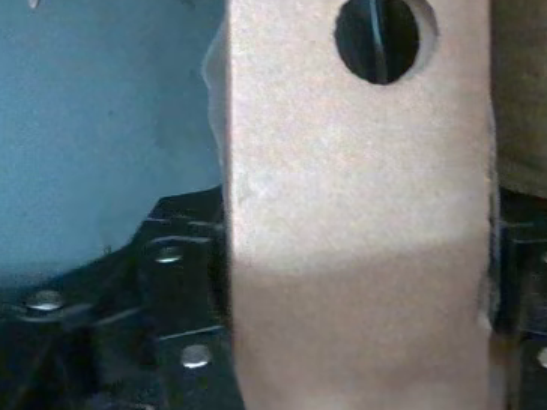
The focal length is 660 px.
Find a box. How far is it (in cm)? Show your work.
Pixel: (355, 165)
Endpoints: (229, 129), (494, 125)
Size in pixels = sqrt((494 - 229)**2 + (129 - 125)**2) = 265 px
Real size ~ 4.9 cm
Depth = focal length * real size / size in pixels = 660 * 4.9 / 265 = 12.2 cm
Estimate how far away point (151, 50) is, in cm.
27.5
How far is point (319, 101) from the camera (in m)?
0.117
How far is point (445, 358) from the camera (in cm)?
12.5
